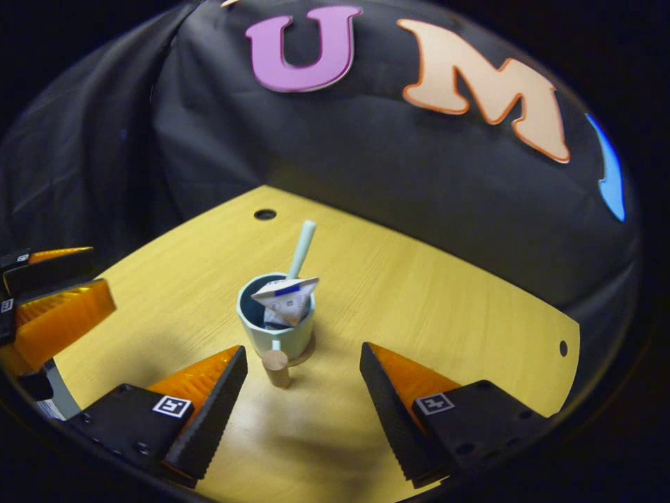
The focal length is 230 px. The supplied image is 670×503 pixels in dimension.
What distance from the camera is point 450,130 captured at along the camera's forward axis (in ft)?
1.08

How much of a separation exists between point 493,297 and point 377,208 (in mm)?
382

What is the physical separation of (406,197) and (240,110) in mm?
477

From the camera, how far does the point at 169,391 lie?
6.4 centimetres

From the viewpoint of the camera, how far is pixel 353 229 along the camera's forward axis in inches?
24.02

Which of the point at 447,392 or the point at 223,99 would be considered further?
the point at 223,99

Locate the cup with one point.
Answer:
(276,327)

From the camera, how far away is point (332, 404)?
0.24 m

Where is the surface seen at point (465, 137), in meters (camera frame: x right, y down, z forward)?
(0.260, -0.244, 0.323)

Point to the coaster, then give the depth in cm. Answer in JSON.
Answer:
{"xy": [306, 355], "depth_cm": 30.2}

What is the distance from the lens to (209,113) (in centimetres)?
42.0

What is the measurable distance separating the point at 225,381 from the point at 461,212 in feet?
1.62

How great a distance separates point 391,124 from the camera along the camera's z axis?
377mm

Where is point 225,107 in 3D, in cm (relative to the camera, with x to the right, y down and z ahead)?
(-26.6, -43.1, 41.2)

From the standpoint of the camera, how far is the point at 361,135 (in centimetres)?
41.9

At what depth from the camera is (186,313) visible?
327 mm

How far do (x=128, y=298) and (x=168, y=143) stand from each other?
0.54 metres

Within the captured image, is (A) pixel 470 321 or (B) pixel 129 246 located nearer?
(A) pixel 470 321

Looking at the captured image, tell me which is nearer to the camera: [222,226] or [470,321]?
[470,321]
